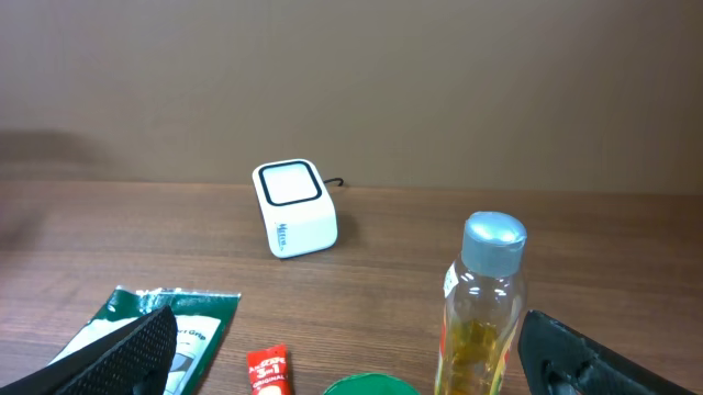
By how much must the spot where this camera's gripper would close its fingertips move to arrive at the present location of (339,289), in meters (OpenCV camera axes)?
(-0.009, 0.067, 0.297)

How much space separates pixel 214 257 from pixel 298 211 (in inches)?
4.96

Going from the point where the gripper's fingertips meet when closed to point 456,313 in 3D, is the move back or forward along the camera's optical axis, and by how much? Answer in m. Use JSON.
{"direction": "forward", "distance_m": 0.106}

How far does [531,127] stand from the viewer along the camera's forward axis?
1.831 feet

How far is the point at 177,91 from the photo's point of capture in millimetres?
613

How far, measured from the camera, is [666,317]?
1.106ft

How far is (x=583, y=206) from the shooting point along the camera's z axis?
54.1cm

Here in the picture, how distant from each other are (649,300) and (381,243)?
28.9cm

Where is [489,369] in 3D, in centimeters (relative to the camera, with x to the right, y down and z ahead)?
(8.3, 10.1, 20.7)

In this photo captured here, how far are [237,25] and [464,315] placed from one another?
54.1 centimetres

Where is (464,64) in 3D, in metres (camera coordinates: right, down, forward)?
(0.174, -0.199, 0.532)

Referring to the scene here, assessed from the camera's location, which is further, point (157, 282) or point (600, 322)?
point (157, 282)

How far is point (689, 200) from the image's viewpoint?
1.807ft

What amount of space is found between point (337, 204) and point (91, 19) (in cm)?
50.7

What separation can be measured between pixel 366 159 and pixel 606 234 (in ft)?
1.202

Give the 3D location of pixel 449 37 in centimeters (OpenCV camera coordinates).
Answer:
(14.9, -23.3, 51.9)

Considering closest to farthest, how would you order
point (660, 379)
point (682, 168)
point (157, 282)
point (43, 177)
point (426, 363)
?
point (660, 379), point (426, 363), point (157, 282), point (682, 168), point (43, 177)

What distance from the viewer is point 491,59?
0.523 metres

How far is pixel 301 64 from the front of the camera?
564 millimetres

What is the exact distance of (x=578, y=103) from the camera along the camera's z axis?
0.533 meters

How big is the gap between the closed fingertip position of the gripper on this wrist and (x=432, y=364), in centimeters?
24.2

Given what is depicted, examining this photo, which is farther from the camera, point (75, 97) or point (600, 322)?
point (75, 97)

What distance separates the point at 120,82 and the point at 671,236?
877 mm

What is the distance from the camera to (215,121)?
2.059 ft

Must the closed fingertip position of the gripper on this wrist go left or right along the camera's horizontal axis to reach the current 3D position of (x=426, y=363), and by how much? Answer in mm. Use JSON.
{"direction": "right", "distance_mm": 67}

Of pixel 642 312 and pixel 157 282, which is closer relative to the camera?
pixel 642 312

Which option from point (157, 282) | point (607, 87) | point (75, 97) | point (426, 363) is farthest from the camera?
point (75, 97)
